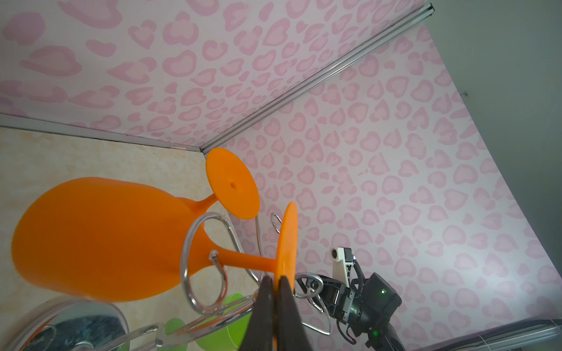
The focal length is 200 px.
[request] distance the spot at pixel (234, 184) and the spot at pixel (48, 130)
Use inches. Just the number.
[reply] 16.6
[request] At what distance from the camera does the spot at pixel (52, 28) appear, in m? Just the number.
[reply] 0.263
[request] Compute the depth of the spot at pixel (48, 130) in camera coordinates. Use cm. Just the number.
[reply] 36.4
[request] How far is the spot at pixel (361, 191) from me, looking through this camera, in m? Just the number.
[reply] 0.752
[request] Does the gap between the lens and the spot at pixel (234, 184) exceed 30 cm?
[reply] no
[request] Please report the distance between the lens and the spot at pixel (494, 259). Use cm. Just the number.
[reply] 66.1
